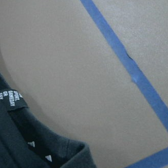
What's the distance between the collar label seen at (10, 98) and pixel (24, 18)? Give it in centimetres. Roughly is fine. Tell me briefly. Close to 9 centimetres.
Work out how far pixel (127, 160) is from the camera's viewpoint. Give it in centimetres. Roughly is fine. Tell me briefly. Depth: 17 centimetres.
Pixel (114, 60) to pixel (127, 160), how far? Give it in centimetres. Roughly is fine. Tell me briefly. Straight line: 8 centimetres.
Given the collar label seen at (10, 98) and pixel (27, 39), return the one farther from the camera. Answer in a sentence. That's pixel (27, 39).
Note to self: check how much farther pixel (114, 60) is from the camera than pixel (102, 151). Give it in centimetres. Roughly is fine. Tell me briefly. Estimated 3 centimetres.
